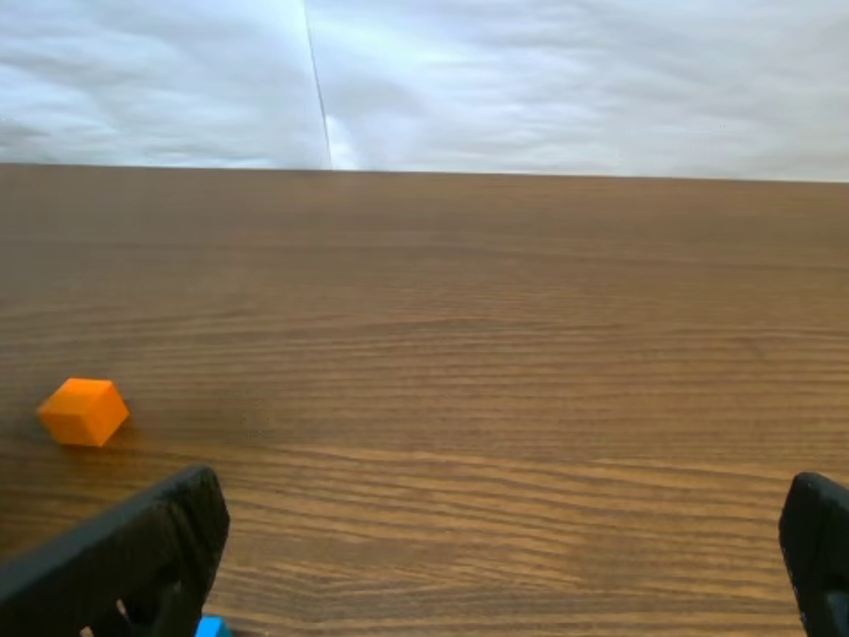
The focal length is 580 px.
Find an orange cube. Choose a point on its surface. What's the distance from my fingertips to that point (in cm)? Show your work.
Where the fingertips would meet: at (501, 502), depth: about 9.9 cm
Orange cube: at (84, 413), depth: about 30.7 cm
Ahead = object depth - fingertip depth = 30.7 - 9.9 = 20.8 cm
Right of the fingertips: about -22.3 cm
Down from the fingertips: about 1.7 cm
Distance = sqrt(ahead^2 + right^2 + down^2) = sqrt(20.8^2 + (-22.3)^2 + 1.7^2) = 30.5 cm
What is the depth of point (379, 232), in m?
0.52
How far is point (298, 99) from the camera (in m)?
0.59
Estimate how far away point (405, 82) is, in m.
0.57
